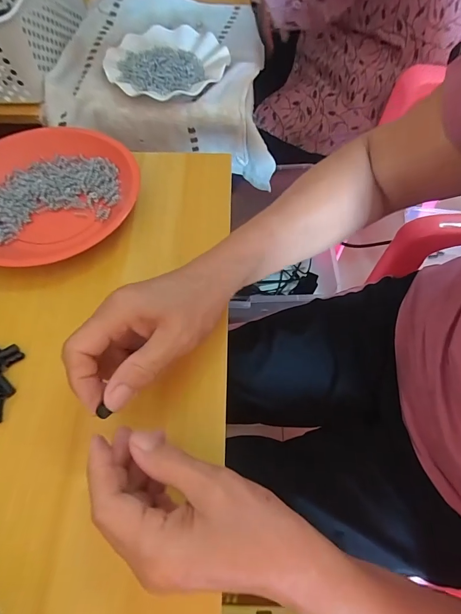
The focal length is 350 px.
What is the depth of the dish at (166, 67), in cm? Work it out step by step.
Edge pixels: (102, 64), (230, 61)
Actual span ≈ 20.0 cm
Span in the image = sqrt((230 - 102)^2 + (64 - 61)^2) = 128 px
Depth = focal length * actual span / span in the image = 350 * 20.0 / 128 = 54.7 cm
